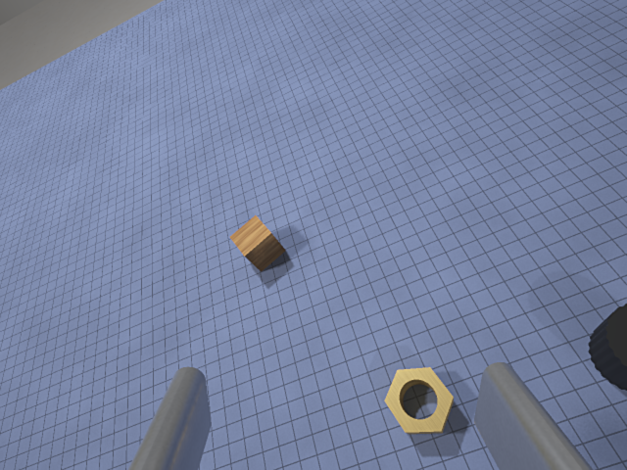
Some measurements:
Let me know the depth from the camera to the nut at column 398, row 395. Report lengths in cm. 20.8 centimetres
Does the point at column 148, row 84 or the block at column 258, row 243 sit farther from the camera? the point at column 148, row 84
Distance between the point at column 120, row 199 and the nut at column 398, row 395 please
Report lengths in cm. 35.6 centimetres
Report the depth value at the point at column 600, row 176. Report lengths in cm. 24.9 centimetres
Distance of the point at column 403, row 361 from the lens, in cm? 23.2 centimetres
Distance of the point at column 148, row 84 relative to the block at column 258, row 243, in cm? 38.0 centimetres
